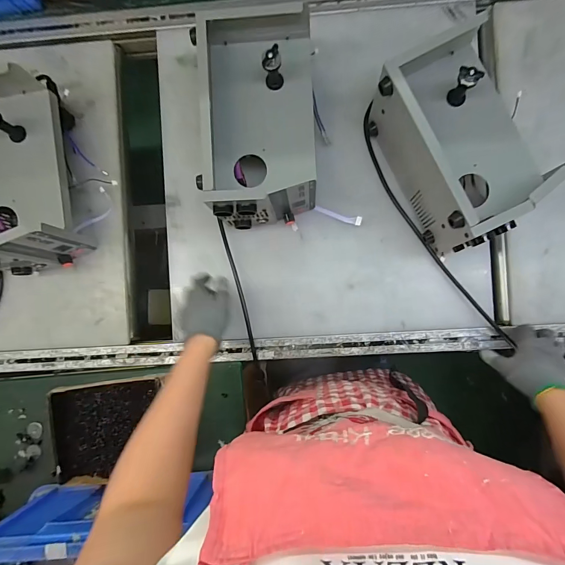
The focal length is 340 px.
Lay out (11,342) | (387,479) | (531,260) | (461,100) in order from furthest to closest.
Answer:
(11,342)
(531,260)
(461,100)
(387,479)

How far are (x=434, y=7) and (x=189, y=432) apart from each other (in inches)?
32.33

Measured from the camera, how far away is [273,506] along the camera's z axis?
0.212 meters

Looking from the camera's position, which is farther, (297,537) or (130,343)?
(130,343)

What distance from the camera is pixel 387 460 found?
0.768ft

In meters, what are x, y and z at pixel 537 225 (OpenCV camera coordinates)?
(0.466, -0.102, 0.610)

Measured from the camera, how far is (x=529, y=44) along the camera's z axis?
0.623m

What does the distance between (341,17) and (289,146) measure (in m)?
0.301

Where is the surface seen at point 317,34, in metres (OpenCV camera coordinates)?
(0.067, -0.451, 0.648)

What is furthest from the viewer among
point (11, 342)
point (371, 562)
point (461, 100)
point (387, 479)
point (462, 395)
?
point (462, 395)

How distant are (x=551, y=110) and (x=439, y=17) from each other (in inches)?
10.42

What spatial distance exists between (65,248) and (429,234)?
644mm

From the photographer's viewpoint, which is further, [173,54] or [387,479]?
[173,54]

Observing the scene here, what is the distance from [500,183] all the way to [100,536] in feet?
2.170

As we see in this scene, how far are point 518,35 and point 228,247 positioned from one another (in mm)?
652

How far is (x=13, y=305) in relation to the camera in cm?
69.2

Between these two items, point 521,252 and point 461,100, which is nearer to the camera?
point 461,100

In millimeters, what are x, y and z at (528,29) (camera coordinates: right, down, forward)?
(447, -455, 624)

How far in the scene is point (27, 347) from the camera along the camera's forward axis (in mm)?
683

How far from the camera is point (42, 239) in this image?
0.557m

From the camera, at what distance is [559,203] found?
1.959 feet

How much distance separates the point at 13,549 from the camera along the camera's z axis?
1.498 feet

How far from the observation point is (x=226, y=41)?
0.577 metres
